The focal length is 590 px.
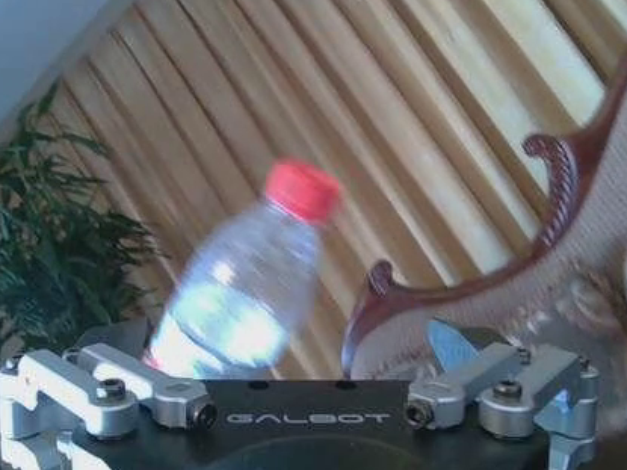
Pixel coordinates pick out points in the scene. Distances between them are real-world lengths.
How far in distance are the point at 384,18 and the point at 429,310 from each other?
108.1cm

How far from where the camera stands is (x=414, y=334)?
5.638 ft

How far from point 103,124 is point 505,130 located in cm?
175.1

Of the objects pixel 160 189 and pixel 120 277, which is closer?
pixel 120 277

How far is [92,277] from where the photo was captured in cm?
200.4

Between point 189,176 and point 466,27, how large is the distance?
1.281m

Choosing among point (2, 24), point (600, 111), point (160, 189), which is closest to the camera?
point (600, 111)

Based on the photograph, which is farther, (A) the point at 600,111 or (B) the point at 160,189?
(B) the point at 160,189

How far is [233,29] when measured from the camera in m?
2.352

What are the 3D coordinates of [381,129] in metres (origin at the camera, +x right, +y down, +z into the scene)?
(0.254, -0.401, 2.243)

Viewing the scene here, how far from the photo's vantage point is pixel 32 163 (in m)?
2.165

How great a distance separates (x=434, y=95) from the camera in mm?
2148

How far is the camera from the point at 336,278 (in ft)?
8.029

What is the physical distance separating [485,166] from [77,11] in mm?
1646

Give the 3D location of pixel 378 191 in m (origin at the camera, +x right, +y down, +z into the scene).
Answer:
(0.246, -0.171, 2.303)

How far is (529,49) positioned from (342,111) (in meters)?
0.685

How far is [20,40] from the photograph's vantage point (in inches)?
82.04

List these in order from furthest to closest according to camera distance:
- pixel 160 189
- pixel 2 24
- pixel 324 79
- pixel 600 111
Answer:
1. pixel 160 189
2. pixel 324 79
3. pixel 2 24
4. pixel 600 111

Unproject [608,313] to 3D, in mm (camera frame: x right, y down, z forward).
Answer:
(654, 173, 1394)

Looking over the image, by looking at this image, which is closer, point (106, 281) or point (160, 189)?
point (106, 281)

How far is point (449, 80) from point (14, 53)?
1.641 m

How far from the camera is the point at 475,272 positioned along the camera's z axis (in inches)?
88.55

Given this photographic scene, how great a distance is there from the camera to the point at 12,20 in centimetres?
193.5
